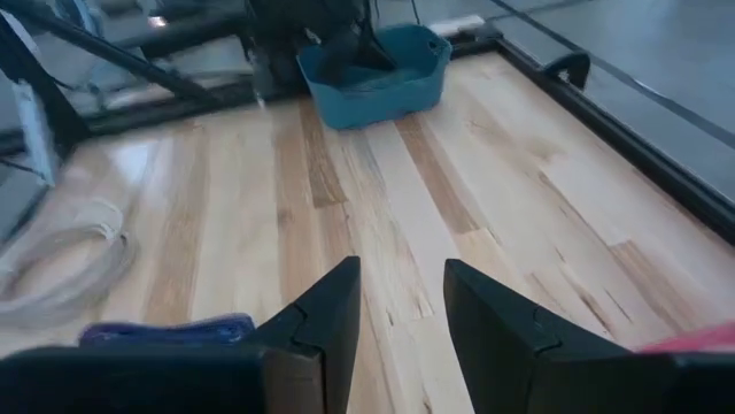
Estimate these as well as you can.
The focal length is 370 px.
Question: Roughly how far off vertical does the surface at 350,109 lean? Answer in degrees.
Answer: 7 degrees

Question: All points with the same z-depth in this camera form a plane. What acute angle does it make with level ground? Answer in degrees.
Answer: 46 degrees

